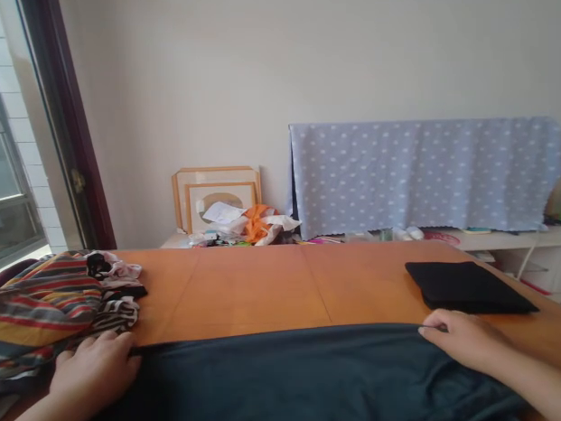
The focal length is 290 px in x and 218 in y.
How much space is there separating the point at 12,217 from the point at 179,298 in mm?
1820

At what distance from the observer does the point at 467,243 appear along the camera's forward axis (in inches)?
61.11

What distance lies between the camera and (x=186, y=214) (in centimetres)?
165.1

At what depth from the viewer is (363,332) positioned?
1.704 feet

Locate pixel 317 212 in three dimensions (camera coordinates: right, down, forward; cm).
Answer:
(18.2, 0.6, 145.9)

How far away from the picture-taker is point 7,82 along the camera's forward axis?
1094mm

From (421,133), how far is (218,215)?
3.749 ft

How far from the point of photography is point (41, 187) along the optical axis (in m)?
1.317

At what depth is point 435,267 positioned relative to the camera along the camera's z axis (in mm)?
713

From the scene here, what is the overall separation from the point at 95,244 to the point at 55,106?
0.890 m

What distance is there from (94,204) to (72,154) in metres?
0.333

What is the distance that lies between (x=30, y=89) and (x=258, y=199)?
3.922 feet

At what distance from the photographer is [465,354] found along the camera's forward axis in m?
0.412

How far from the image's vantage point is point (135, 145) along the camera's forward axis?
1526 millimetres

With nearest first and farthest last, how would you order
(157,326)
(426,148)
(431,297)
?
(157,326), (431,297), (426,148)

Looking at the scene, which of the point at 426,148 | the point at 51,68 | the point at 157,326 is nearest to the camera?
the point at 157,326

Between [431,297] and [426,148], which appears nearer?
[431,297]

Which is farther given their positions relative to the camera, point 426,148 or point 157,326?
point 426,148

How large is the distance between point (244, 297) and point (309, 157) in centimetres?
93.2

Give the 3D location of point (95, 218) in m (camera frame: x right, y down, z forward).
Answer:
(-0.938, 0.051, 1.404)

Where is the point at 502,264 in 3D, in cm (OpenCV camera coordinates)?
(135.1, 42.9, 190.8)

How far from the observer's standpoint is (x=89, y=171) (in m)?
1.289

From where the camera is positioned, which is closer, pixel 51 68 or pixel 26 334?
pixel 26 334
